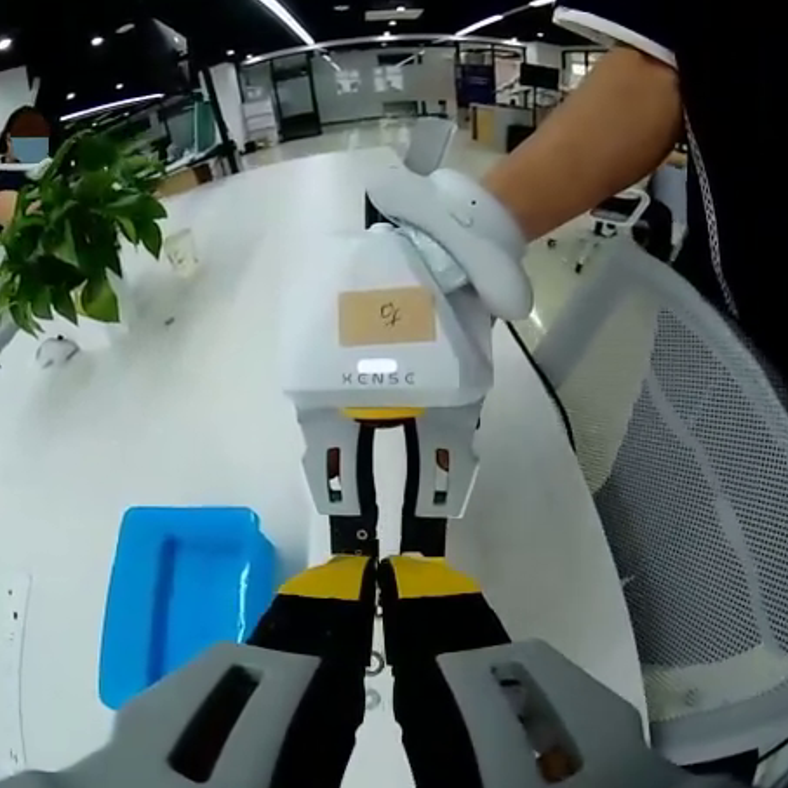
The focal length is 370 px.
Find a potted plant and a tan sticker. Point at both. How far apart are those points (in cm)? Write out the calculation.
Potted plant: at (93, 199), depth ≈ 32.5 cm
Tan sticker: at (390, 315), depth ≈ 9.4 cm
Gap in the image plane ≈ 44.3 cm
Depth gap = 32.5 − 9.4 = 23.1 cm
Distance = √(gap in the image plane² + depth gap²) = √(44.3² + 23.1²) = 50.0 cm
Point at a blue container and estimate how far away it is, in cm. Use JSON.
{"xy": [192, 580], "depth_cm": 24.0}
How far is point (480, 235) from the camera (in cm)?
9.4
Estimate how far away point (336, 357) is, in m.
0.095
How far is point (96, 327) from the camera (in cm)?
46.2
